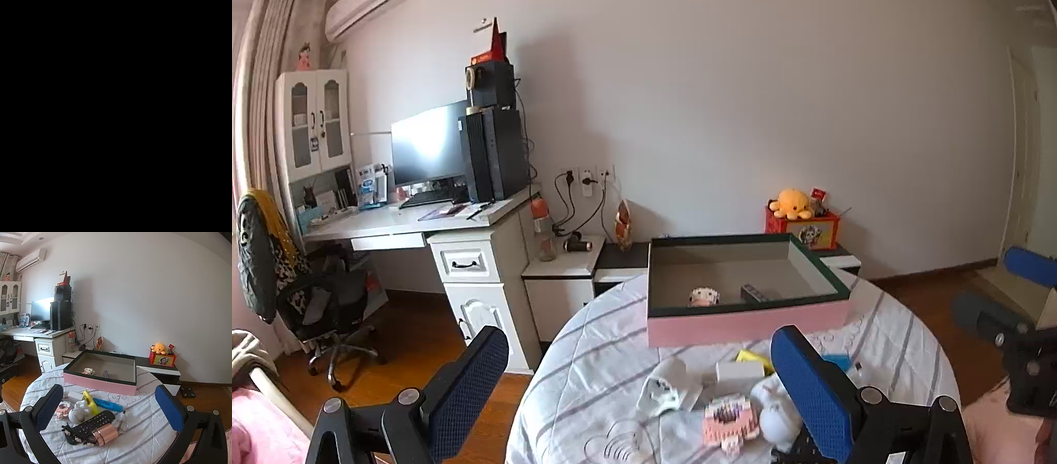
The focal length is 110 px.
What's the as-the-crow-flies distance from pixel (154,356) to the blue marker located at (108,404) in cm? approximately 107.7 centimetres
How far off is the low cabinet located at (160,369) from whoever took this picture in cm? approximately 119.7 centimetres
Along the viewing direction, how far away is the orange plush located at (159,347) in cm? approximately 123.9 centimetres
